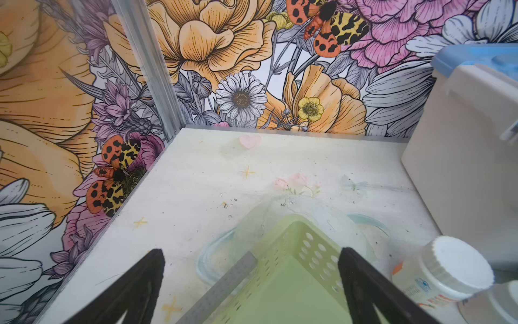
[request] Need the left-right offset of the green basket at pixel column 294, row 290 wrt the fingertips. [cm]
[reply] 4.8 centimeters right
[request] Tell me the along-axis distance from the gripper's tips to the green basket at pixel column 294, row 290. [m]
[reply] approximately 0.064 meters
